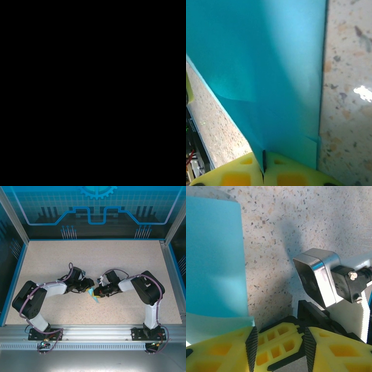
Query: what is distance between the surface at (x=199, y=25) and the sheet at (x=265, y=45)
Result: 1.2 inches.
Query: checking depth order, the surface at (x=232, y=112) or the surface at (x=306, y=99) nearer the camera?
Result: The surface at (x=306, y=99).
Query: How much distance separates the camera from the sheet at (x=265, y=45)?
Result: 2.8 inches.
